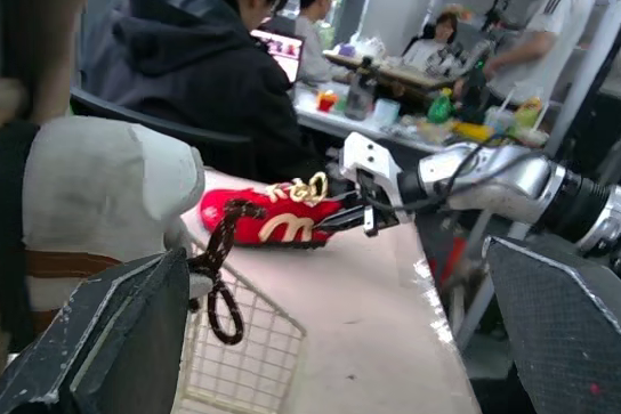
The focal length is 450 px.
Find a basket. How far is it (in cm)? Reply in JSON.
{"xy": [236, 391], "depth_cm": 35.1}
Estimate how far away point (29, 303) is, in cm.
15.1
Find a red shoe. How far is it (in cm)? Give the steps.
Pixel: (297, 207)
Endpoints: (267, 188), (276, 245)
Span in pixels = √((276 − 267)² + (245 − 188)²) = 58 px
True span ≈ 6.7 cm
Depth = focal length × true span ÷ span in pixels = 450 × 6.7 ÷ 58 = 52.0 cm
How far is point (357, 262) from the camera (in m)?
0.573
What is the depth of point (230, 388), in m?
0.352
